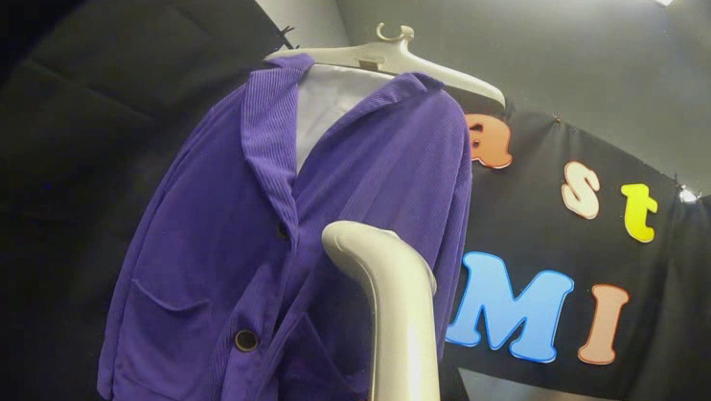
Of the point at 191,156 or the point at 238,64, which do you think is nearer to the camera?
the point at 191,156

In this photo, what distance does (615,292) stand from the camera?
2.328 ft

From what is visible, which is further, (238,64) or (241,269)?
(238,64)

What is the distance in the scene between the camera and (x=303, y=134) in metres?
0.355

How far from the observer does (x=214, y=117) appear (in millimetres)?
371

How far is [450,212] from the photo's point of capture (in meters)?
0.311

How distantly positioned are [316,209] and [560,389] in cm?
92.1

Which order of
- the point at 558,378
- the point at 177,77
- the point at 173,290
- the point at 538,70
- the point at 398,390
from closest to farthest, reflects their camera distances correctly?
the point at 398,390 → the point at 173,290 → the point at 558,378 → the point at 177,77 → the point at 538,70

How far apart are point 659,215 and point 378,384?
135.1 cm

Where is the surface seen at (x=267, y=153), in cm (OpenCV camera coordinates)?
(-8.8, -5.6, 30.6)

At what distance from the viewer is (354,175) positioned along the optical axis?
30.9 cm

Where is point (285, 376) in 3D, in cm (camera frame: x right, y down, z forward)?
(-6.9, 17.2, 23.2)

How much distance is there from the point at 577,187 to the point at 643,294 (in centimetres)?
49.5

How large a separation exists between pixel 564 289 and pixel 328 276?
822 millimetres

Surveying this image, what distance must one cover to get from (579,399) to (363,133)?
62.2cm

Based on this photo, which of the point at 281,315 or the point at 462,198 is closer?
the point at 281,315

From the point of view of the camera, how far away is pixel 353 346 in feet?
0.802

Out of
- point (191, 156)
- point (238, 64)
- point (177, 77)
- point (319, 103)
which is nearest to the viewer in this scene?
point (191, 156)

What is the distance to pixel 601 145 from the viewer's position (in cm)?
95.6

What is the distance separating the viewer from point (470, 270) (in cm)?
79.7

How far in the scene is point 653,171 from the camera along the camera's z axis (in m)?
0.888

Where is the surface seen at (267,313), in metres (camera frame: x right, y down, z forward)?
(-0.080, 0.108, 0.251)

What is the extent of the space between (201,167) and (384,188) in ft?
0.684
